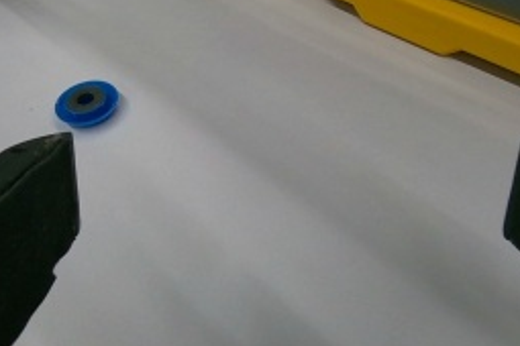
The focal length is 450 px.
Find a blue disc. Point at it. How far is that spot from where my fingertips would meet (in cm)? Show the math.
Where the fingertips would meet: pixel (281, 139), depth ≈ 11.2 cm
Blue disc: pixel (86, 106), depth ≈ 20.6 cm
Ahead = object depth − fingertip depth = 20.6 − 11.2 = 9.4 cm
Right of the fingertips ≈ -8.3 cm
Down from the fingertips ≈ -1.0 cm
Straight-line distance = √(ahead² + right² + down²) = √(9.4² + (-8.3)² + (-1.0)²) = 12.6 cm
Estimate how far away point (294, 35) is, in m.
0.25
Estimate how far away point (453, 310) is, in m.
0.14
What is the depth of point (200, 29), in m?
0.26
